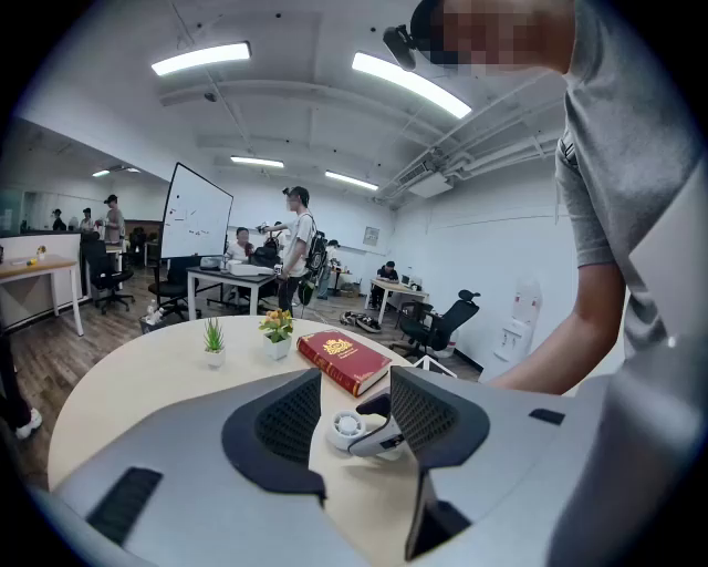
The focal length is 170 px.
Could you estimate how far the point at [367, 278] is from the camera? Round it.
531 centimeters
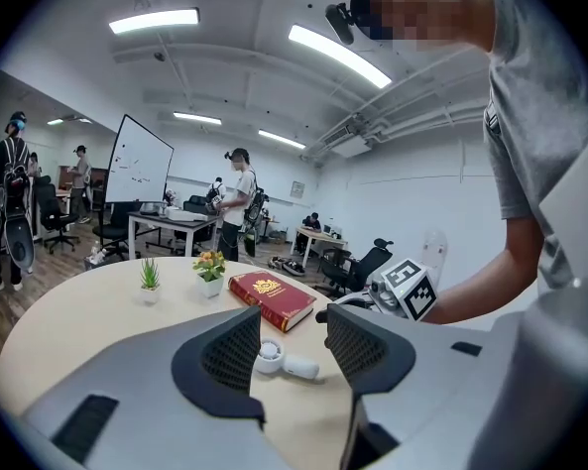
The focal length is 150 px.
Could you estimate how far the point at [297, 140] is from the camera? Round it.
389 centimeters
